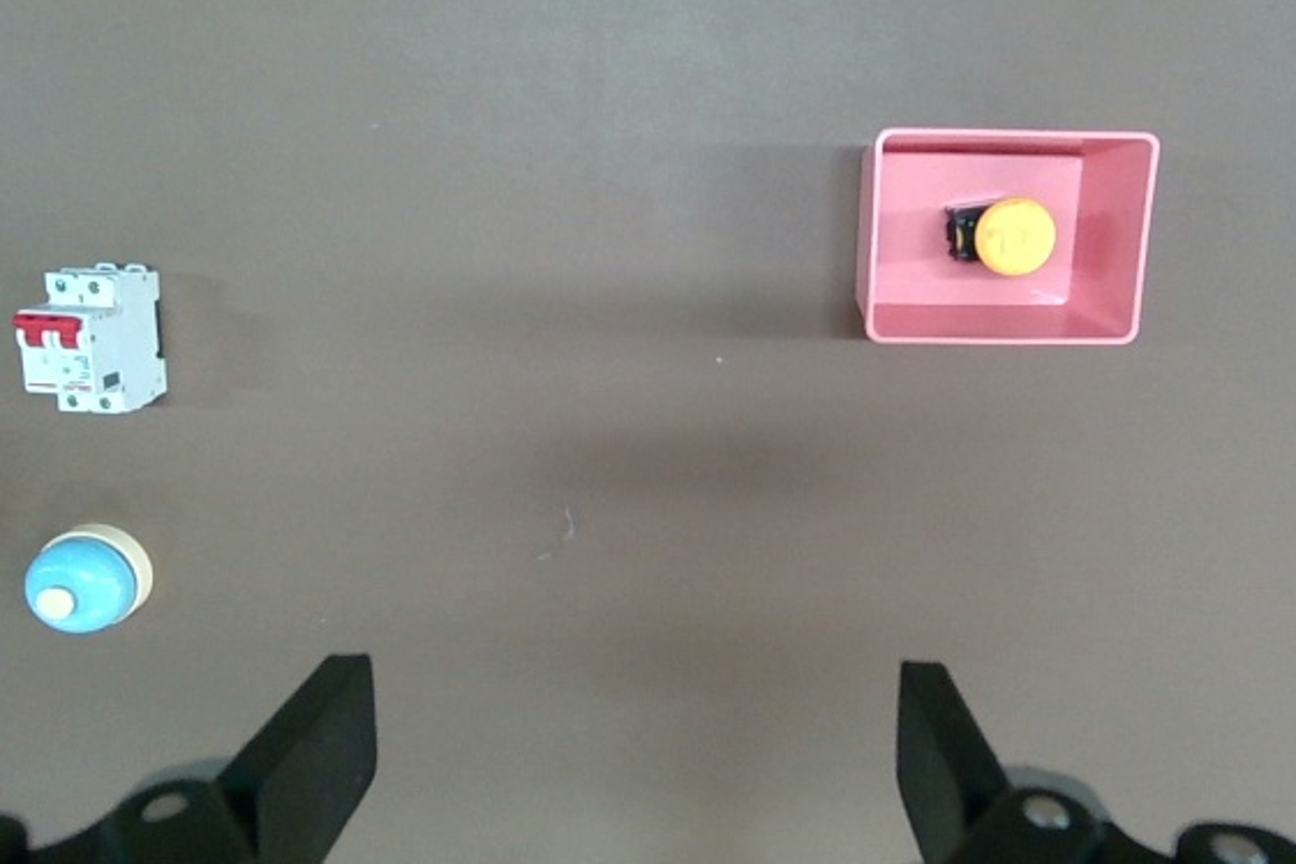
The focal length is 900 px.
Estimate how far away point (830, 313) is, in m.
0.533
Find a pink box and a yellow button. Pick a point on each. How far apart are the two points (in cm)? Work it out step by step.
Pink box: at (920, 296), depth ≈ 53.0 cm
Yellow button: at (1013, 234), depth ≈ 44.1 cm
Offset across the image ≈ 3.5 cm
Depth offset = 53.0 - 44.1 = 8.9 cm
Distance = sqrt(offset across the image^2 + depth offset^2) = sqrt(3.5^2 + 8.9^2) = 9.6 cm
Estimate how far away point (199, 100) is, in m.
0.497
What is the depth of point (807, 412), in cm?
54.7
